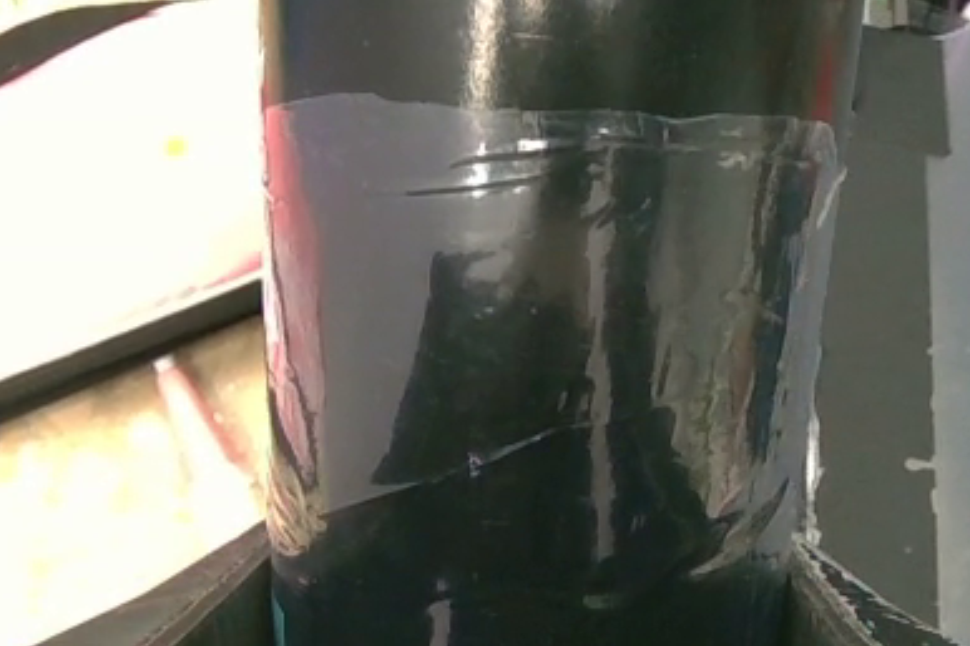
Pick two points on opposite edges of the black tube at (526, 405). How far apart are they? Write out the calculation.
Actual size ≈ 5.7 cm
Edges: (272, 405), (807, 405)
Apparent size = 807 - 272 = 535 px
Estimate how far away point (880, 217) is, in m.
0.412
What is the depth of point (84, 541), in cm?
32.4
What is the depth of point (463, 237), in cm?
8.4
